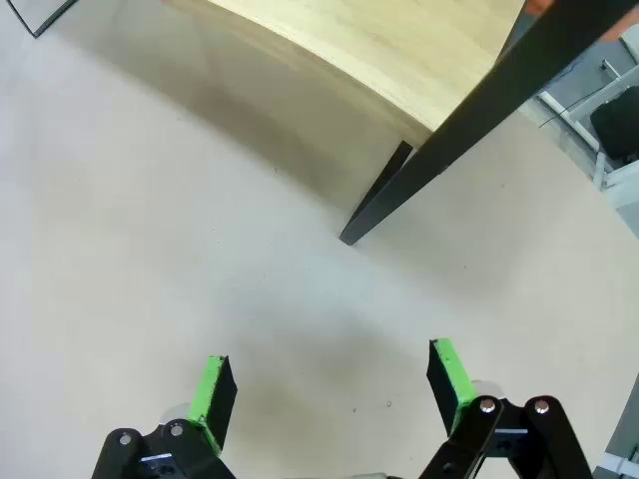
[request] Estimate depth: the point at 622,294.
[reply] 24.1 cm
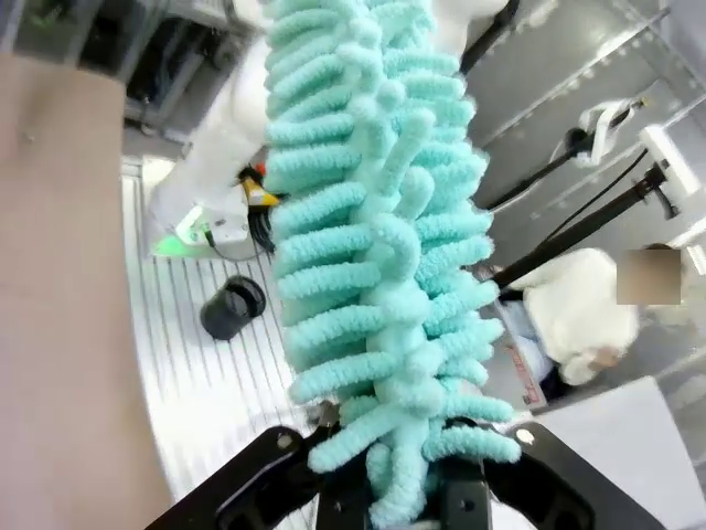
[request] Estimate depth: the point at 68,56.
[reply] 99.6 cm
